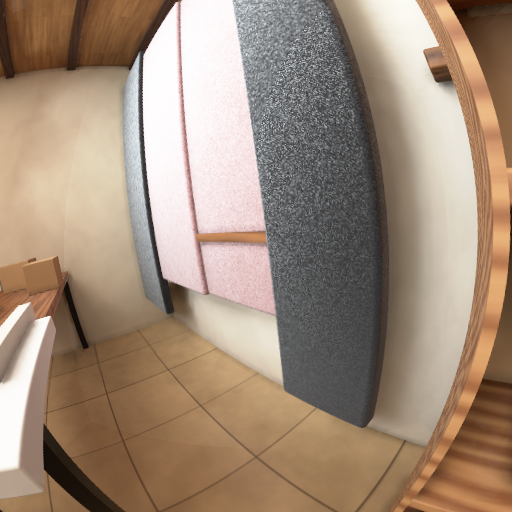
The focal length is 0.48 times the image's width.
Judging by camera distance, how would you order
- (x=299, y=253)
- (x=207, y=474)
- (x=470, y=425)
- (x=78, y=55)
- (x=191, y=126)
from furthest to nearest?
(x=78, y=55)
(x=191, y=126)
(x=207, y=474)
(x=299, y=253)
(x=470, y=425)

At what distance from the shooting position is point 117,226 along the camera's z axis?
2140mm

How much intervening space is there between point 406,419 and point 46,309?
1547 mm

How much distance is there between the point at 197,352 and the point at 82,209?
1.695 m

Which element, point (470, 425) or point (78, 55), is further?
point (78, 55)

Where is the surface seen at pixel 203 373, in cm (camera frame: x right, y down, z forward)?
(-36.1, 80.7, 152.3)

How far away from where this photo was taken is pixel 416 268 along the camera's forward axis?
25.58 inches

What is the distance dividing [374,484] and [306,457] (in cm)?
32.5

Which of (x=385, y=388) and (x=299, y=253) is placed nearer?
(x=299, y=253)

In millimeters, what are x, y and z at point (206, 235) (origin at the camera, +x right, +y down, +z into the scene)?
(-238, -99, 1158)

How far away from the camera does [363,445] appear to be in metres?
0.773

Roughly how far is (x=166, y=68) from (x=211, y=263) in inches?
50.71

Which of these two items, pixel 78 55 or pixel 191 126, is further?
pixel 78 55

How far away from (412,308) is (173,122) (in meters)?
1.451

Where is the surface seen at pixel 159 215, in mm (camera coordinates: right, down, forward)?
(-676, -284, 1608)

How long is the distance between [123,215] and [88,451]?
2.050 meters

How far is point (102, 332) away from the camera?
2055mm

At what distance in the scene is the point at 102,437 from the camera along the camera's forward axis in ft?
2.892

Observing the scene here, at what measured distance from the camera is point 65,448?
731 mm

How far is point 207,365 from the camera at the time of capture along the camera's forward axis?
1.618m

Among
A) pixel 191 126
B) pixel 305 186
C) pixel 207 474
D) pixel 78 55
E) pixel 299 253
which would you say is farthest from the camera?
pixel 78 55

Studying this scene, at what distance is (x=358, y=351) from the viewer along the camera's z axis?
0.580m

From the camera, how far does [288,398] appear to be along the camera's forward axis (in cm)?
119.7
